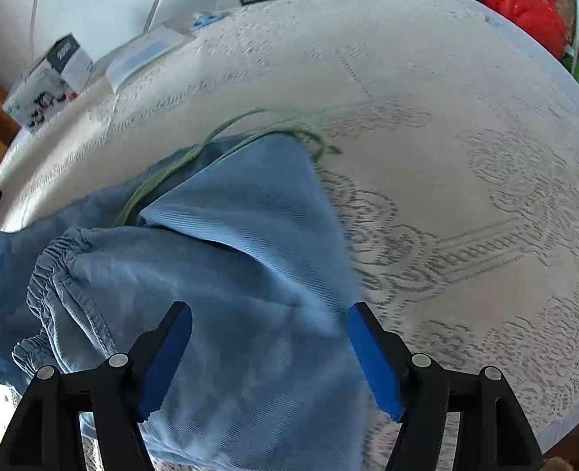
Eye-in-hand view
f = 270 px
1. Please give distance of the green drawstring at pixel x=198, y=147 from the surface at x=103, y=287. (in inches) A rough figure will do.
About 6 inches
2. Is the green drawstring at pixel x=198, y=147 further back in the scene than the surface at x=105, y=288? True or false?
True
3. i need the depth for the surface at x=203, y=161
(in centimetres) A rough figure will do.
About 22 centimetres
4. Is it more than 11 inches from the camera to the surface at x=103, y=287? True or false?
False
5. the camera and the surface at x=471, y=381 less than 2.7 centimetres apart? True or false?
False
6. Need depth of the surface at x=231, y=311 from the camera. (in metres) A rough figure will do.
About 0.15 metres
